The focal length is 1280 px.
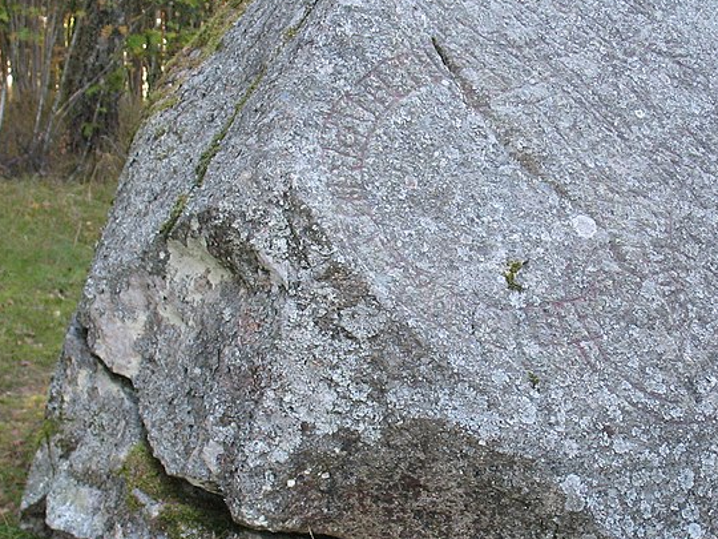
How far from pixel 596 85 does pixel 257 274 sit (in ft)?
4.06

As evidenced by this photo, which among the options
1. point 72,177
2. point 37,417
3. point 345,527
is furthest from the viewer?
point 72,177

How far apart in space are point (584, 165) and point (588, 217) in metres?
0.18

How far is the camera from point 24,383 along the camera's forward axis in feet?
20.5

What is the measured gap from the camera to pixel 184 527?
3536 mm

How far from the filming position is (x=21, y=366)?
6.46 m

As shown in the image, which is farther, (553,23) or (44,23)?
(44,23)

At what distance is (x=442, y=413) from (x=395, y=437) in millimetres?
137

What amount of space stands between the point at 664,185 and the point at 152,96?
2244mm

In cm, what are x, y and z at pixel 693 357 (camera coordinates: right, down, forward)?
(93, 24, 352)

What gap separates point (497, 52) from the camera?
3.85m

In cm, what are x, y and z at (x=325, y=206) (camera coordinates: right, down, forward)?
(-9, -16, 342)

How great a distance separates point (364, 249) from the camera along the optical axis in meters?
3.41

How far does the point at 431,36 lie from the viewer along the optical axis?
3.78 metres

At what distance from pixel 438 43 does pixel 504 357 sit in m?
0.99

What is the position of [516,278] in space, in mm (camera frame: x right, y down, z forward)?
(433, 26, 3498)

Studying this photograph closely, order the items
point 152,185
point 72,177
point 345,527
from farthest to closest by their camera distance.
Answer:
point 72,177
point 152,185
point 345,527

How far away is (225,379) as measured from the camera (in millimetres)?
3461

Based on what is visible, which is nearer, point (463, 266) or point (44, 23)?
point (463, 266)

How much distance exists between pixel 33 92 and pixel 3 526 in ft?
25.3

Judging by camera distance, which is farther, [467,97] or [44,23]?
[44,23]

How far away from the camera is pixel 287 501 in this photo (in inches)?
132

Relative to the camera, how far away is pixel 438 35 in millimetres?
3797
